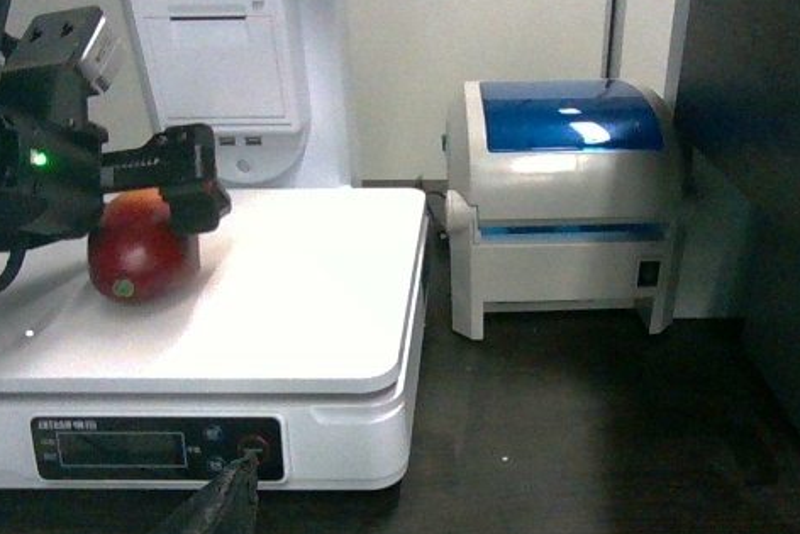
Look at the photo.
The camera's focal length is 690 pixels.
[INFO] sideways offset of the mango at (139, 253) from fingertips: left by 0.19 meters
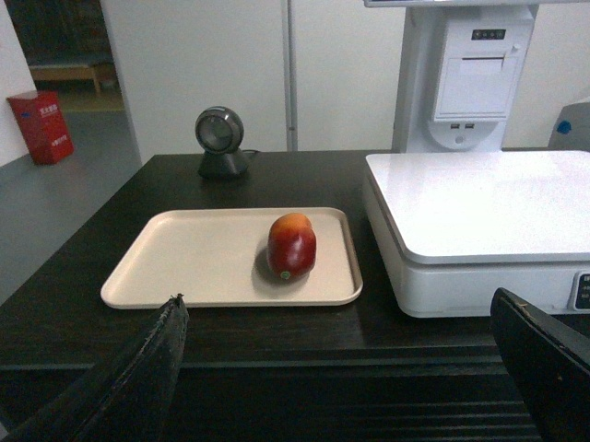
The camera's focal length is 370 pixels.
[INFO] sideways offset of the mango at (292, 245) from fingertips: left by 0.02 meters
